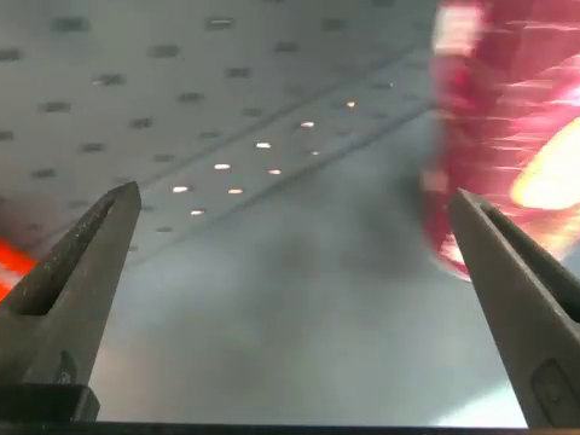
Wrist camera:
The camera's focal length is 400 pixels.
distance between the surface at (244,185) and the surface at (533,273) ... 172mm
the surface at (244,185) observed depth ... 240mm
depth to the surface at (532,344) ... 88mm
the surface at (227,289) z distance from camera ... 231mm
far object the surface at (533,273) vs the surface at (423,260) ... the surface at (423,260)
